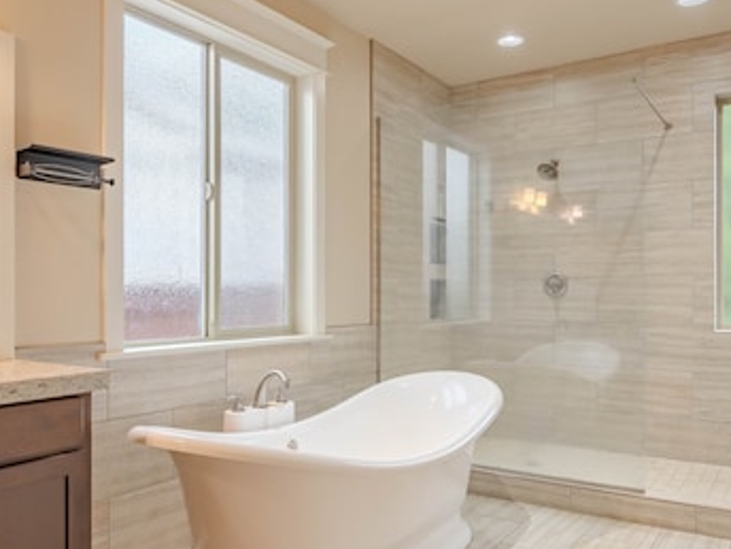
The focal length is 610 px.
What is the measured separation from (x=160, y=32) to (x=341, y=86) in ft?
3.68

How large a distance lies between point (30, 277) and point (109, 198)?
0.42 m

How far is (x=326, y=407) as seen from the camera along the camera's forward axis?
11.4 ft

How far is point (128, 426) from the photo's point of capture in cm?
247

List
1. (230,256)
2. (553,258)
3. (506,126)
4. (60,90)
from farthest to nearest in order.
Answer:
1. (506,126)
2. (553,258)
3. (230,256)
4. (60,90)

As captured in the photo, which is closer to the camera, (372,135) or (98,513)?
(98,513)

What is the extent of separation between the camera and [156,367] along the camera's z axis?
2.57 m

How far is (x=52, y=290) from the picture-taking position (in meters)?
2.26

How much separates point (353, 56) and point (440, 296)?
1.62 metres

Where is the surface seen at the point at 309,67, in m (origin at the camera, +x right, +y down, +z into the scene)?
(-0.30, -1.14, 3.39)

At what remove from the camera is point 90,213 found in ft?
7.80

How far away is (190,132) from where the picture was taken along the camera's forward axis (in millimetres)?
2929

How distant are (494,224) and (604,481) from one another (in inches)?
65.1

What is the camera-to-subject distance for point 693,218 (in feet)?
12.2

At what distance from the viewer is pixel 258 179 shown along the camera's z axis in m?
3.28

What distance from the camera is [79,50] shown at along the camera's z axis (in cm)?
236

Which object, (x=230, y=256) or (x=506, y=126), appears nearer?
(x=230, y=256)

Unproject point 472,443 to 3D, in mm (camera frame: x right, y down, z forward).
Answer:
(488, 758, 2720)

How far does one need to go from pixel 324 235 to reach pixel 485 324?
1.20 m

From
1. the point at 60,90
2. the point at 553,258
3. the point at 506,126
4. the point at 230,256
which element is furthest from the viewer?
the point at 506,126

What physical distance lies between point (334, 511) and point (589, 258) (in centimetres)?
225

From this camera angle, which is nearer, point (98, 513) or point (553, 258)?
point (98, 513)

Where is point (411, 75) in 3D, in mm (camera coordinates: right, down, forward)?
(328, -1383, 4236)
